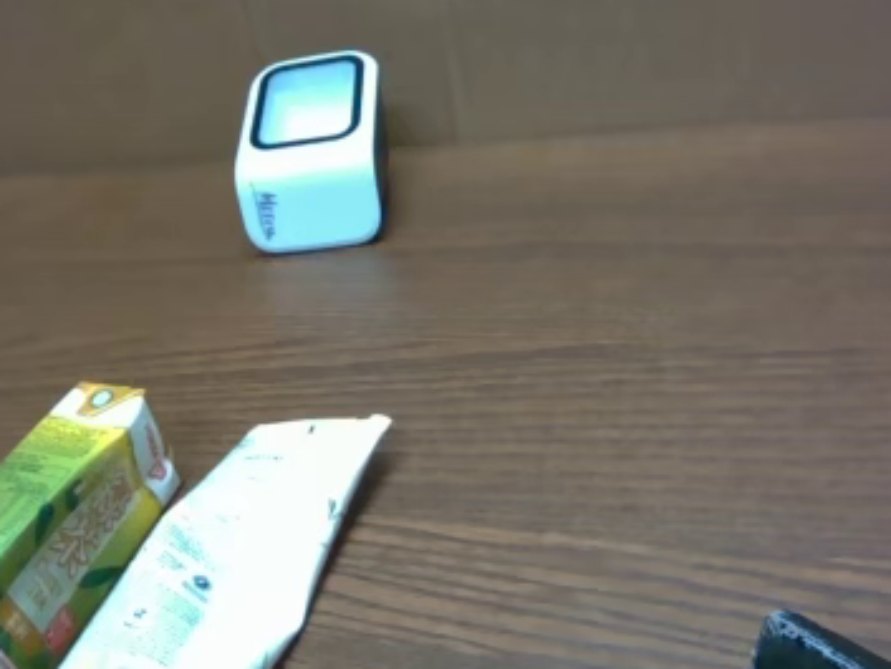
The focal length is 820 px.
<question>Which side of the frame, right or left, is free of the tube?</question>
<answer>right</answer>
<question>Would the horizontal pixel coordinate of the centre be larger than that of the tube?</question>
<answer>yes</answer>
